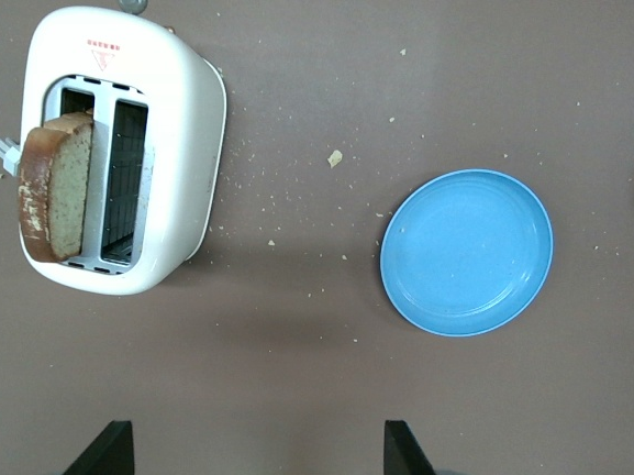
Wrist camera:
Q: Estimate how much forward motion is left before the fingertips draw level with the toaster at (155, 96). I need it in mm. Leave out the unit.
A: 169
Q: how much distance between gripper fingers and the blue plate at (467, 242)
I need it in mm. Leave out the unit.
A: 417
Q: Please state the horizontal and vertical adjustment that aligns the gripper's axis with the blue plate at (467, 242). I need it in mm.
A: right: 223, up: 63
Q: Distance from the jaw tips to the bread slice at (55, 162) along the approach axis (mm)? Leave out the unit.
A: 126
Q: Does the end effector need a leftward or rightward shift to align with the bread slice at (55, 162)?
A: left
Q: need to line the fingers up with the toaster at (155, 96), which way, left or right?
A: left
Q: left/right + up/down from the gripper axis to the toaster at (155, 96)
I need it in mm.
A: left: 89, up: 177
